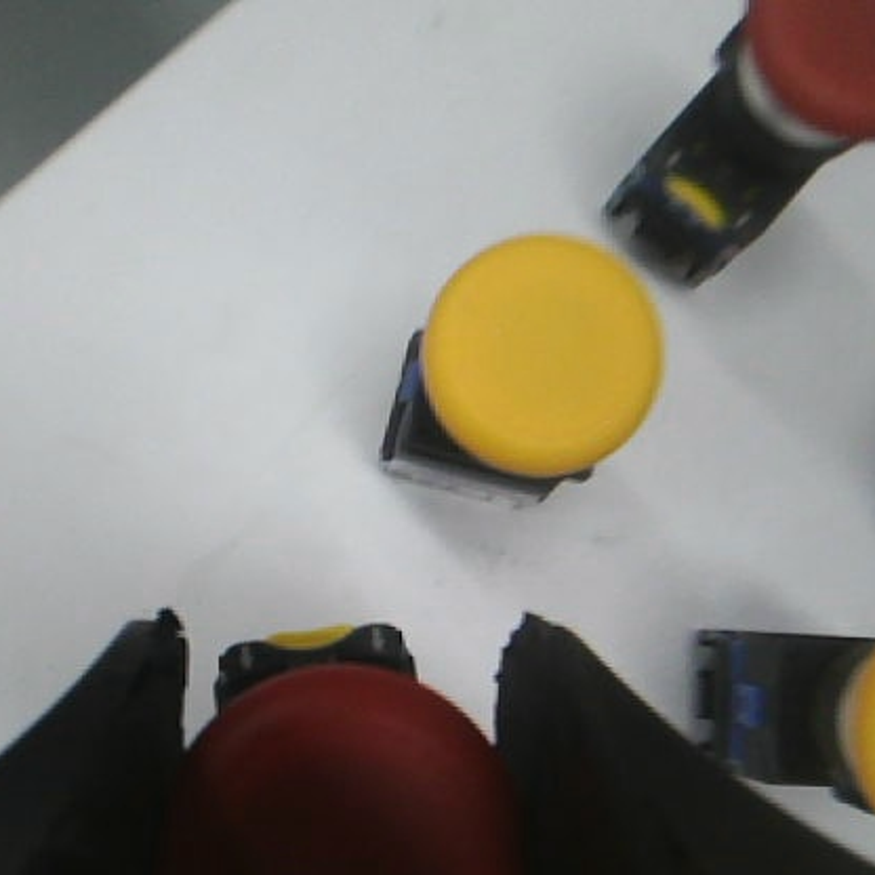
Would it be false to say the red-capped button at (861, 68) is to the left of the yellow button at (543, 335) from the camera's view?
yes
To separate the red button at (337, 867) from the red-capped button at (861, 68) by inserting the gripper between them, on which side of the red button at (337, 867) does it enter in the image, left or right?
right
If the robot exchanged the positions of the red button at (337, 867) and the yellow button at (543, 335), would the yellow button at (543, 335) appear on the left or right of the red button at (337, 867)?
left
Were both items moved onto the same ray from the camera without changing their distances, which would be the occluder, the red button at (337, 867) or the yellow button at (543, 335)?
the red button
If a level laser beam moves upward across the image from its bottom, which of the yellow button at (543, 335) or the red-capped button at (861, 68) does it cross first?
the yellow button
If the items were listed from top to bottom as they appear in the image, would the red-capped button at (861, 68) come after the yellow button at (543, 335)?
no
